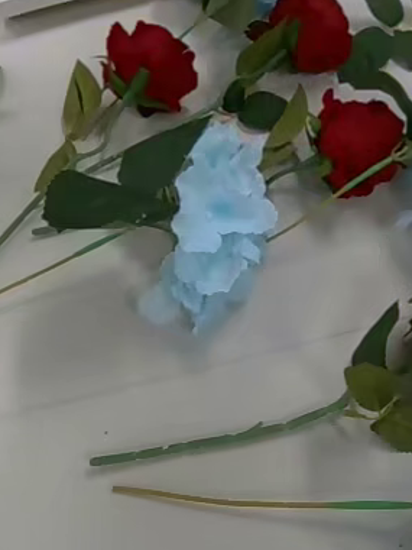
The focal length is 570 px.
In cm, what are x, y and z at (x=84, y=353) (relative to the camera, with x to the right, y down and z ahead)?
(-9.0, 5.8, 41.6)

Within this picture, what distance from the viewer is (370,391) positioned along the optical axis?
34.5 centimetres

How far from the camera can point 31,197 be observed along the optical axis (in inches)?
20.03

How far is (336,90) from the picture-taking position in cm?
54.9

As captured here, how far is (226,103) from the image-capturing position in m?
0.540

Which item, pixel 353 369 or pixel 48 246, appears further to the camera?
pixel 48 246

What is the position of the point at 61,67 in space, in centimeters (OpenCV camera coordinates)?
(-15.7, -22.5, 61.0)

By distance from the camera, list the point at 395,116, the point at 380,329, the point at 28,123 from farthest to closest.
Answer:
the point at 28,123 > the point at 395,116 > the point at 380,329

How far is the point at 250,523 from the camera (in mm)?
344

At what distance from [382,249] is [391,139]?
0.082m

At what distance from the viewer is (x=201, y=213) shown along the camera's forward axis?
37.8 centimetres

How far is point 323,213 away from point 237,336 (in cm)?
13.1

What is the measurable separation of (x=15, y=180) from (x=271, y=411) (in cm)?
31.9

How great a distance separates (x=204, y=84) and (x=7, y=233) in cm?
24.6

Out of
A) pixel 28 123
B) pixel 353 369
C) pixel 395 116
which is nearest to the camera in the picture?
pixel 353 369

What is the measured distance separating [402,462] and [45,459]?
0.756 ft

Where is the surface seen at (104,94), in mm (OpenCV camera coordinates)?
(-103, -183, 575)

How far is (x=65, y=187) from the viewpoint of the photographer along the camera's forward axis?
0.371 m

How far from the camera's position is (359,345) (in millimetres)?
394

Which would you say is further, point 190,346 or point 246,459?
point 190,346

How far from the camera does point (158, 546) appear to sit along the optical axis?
0.340 metres

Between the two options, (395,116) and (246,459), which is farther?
(395,116)

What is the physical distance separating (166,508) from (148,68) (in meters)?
0.346
